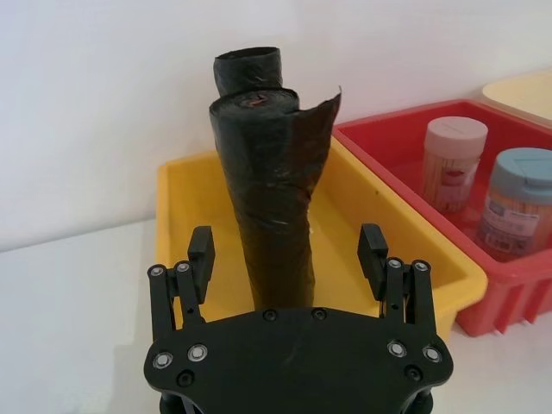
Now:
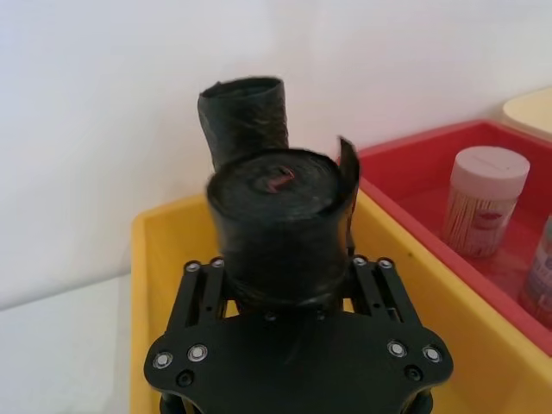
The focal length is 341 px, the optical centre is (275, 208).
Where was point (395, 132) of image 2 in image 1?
[383, 106]
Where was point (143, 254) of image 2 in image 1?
[166, 192]
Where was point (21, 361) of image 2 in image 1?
[67, 275]
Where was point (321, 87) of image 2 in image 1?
[316, 63]
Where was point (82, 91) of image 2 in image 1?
[124, 58]
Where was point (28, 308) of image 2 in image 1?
[70, 240]
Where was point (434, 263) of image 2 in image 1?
[393, 197]
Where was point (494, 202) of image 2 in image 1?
[457, 160]
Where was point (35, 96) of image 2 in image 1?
[90, 59]
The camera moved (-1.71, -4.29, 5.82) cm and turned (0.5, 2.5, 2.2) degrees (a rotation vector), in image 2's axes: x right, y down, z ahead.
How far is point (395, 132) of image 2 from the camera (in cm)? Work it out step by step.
Match in image 1: (383, 106)
Lens distortion: small
Without the rotation = (383, 106) rotated by (-0.5, -2.5, -2.2) degrees = (363, 107)
Parallax in x = 363 - 395 = -32 px
Pixels from centre = 363 - 275 = 88 px
Depth = (focal length * move right - pixels from centre * move ahead) / parallax = (341 * (-1.71) - 88 * 5.82) / (-32) = (-583.11 - 512.16) / (-32) = -1095.27 / (-32) = 34.2 cm
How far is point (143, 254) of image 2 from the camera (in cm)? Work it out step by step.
Match in image 1: (166, 192)
Lens distortion: small
Without the rotation = (166, 192) rotated by (-0.5, -2.5, -2.2) degrees = (149, 199)
Parallax in y = 199 - 254 = -55 px
Pixels from centre = 199 - 208 = -9 px
Depth = (focal length * move down - pixels from centre * move ahead) / parallax = (341 * (-4.29) - (-9) * 5.82) / (-55) = (-1462.89 - (-52.38)) / (-55) = -1410.51 / (-55) = 25.6 cm
